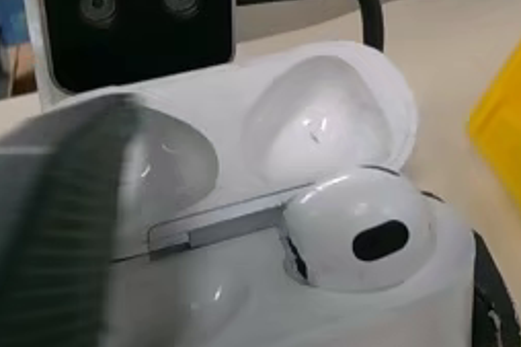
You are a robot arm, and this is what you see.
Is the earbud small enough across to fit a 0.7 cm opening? no
